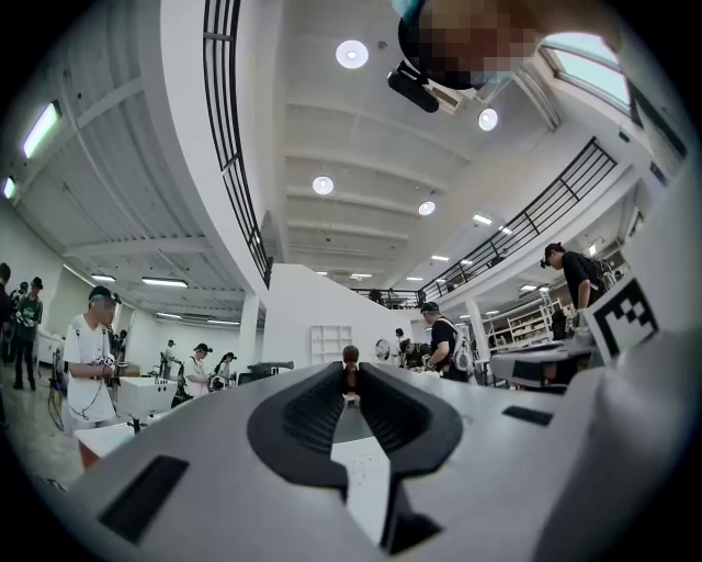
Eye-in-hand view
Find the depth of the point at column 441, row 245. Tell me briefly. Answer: 6.74 metres.
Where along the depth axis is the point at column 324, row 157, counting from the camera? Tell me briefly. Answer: Depth: 4.40 metres.
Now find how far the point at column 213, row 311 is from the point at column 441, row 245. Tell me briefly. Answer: Straight line: 9.51 metres.
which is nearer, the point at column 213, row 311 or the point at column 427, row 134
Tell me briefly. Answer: Pretty sure it's the point at column 427, row 134.
